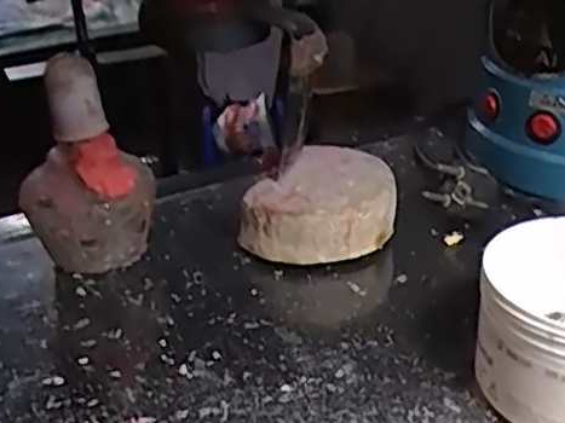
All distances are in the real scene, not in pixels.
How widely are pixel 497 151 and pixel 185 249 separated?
216mm

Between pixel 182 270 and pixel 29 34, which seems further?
pixel 29 34

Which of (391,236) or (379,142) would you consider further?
(379,142)

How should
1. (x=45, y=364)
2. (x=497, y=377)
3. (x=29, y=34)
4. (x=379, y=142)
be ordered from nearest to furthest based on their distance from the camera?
(x=497, y=377) < (x=45, y=364) < (x=379, y=142) < (x=29, y=34)

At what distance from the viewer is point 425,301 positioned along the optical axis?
0.419 meters

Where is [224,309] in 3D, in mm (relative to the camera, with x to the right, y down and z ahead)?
(-31, 53, 423)

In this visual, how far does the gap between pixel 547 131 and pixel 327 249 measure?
6.39 inches

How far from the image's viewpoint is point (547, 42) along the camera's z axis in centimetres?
47.1

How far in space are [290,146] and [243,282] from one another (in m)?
0.089

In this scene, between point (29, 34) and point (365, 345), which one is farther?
point (29, 34)

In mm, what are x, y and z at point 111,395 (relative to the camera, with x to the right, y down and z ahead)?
(-78, 85, 365)

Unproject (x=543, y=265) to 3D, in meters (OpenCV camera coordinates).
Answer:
(0.121, 0.025, 0.366)

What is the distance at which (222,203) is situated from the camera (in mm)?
526

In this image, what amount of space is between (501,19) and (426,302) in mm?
198

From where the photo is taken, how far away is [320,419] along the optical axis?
1.127 ft

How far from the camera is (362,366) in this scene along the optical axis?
1.226 ft

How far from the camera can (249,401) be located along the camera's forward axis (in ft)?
1.171

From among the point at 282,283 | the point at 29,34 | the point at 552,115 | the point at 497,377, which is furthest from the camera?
the point at 29,34

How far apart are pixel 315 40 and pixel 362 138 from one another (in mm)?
194

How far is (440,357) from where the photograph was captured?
378 mm

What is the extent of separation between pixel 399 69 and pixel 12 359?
2.235 feet

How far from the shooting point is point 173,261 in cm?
46.3

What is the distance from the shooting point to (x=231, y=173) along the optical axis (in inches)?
22.75
